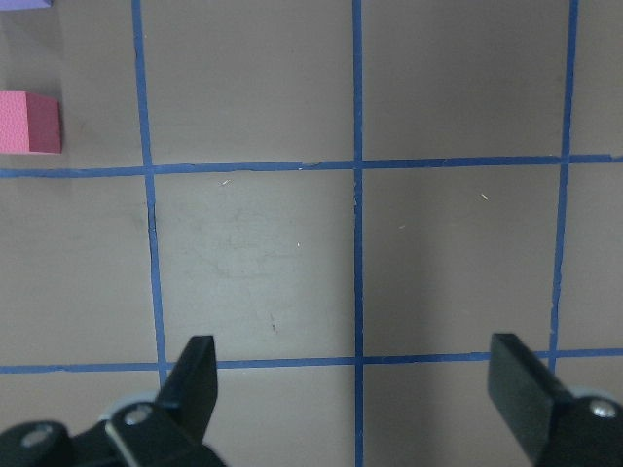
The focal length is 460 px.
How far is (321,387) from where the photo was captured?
56.8cm

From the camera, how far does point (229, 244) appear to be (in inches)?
21.17

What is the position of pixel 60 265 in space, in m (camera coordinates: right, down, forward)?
(-0.306, 0.039, 0.538)

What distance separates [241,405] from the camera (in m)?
0.569

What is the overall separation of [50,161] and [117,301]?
178 mm

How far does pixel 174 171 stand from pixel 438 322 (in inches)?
14.26

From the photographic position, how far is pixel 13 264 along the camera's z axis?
1.758 ft

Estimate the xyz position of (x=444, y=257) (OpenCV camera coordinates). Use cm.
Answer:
(14.9, 3.0, 54.5)

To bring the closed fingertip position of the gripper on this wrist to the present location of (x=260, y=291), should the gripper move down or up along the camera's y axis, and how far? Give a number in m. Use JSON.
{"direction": "down", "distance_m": 0.033}

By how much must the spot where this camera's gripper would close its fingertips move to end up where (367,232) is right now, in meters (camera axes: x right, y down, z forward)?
(0.045, -0.038, 0.379)

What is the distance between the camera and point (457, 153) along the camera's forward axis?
0.526 m

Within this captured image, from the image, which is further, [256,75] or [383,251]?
[383,251]

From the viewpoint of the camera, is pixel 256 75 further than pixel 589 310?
No

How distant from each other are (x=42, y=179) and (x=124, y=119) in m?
0.119

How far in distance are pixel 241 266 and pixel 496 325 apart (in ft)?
1.049

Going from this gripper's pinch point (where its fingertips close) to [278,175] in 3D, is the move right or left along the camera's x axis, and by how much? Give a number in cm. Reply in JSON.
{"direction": "left", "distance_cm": 5.8}

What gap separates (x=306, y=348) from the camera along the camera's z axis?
1.836 ft

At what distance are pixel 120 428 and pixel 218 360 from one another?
488mm

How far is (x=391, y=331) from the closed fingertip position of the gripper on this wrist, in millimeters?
415

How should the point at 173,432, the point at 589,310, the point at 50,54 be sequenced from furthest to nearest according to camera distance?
the point at 589,310 > the point at 50,54 > the point at 173,432

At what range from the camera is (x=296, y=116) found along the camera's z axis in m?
0.516

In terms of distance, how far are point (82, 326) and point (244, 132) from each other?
30.6 cm

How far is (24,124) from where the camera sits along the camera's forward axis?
0.455 m

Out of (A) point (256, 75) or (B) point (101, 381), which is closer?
(A) point (256, 75)

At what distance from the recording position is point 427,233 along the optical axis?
540 mm

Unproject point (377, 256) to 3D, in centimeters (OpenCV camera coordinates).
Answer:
(6.9, 2.9, 54.3)

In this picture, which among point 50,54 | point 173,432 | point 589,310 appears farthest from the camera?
point 589,310
